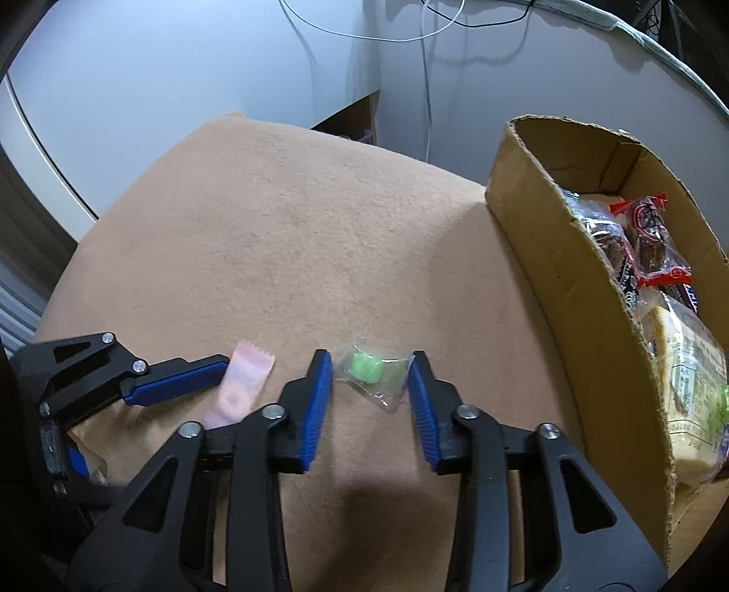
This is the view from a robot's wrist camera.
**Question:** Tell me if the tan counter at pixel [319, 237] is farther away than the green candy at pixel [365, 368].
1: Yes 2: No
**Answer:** 1: Yes

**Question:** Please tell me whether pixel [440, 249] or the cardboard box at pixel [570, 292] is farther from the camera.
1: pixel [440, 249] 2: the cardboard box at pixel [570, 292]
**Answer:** 1: pixel [440, 249]

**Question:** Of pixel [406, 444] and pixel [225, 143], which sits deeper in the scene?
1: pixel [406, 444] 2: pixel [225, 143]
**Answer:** 2: pixel [225, 143]

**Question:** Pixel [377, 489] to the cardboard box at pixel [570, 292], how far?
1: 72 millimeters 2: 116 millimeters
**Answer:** 2: 116 millimeters

